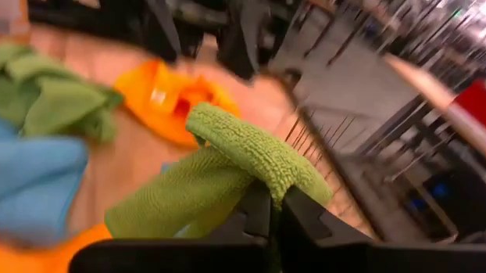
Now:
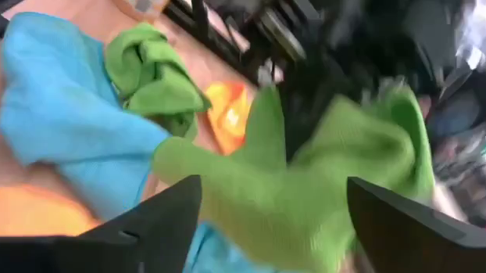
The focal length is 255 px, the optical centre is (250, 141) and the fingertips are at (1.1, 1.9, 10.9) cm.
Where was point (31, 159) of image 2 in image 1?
out of view
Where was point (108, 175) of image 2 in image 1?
[25, 205]
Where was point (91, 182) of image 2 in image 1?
[9, 218]
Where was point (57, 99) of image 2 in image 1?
out of view
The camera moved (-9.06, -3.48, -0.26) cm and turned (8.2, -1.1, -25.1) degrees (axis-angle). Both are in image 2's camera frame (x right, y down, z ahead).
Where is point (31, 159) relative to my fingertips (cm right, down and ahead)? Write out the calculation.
In image 1: out of view, so can't triangulate
Depth ≈ 21.9 cm
Right of the camera ≈ -19.1 cm
Down from the camera ≈ 1.6 cm
Offset = (right, down, depth) - fingertips = (-19.1, 1.6, 21.9) - (1.1, 1.9, 10.9) = (-20.2, -0.3, 11.0) cm
Would closing now pinch that exact spot? no
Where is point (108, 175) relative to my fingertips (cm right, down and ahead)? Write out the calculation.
In image 1: (25, 205)
Lens distortion: small
With the camera's turn undone = (25, 205) rotated by (-8.2, 1.1, 25.1) degrees = (16, 140)
Disparity in x = 16 - 108 = -92 px
Pixels from centre = 16 - 250 = -234 px
Depth = (focal length * move right - pixels from centre * move ahead) / disparity = (255 * (-9.06) - (-234) * (-0.26)) / (-92) = (-2310.3 - 60.84) / (-92) = -2371.14 / (-92) = 25.8 cm
Right of the camera = (x - centre x) * depth / focal length = (108 - 250) * 25.8 / 255 = -14.4 cm
Down from the camera = (y - centre y) * depth / focal length = (175 - 141) * 25.8 / 255 = 3.4 cm
Offset = (right, down, depth) - fingertips = (-14.4, 3.4, 25.8) - (1.1, 1.9, 10.9) = (-15.5, 1.5, 14.9) cm
Would closing now pinch that exact spot? no
